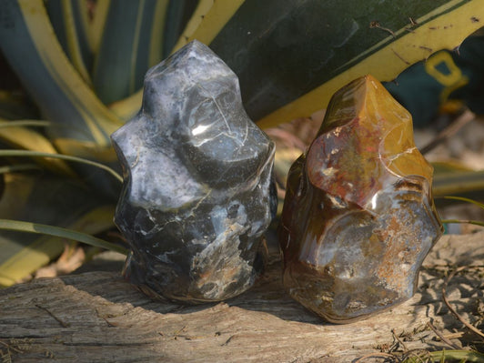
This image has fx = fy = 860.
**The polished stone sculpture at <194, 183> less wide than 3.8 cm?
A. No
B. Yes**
A.

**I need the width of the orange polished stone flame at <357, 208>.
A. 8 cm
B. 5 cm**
A.

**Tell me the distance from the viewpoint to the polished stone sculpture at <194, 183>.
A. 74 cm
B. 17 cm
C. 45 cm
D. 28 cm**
C.

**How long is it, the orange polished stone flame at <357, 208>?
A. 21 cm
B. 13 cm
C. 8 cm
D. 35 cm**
B.

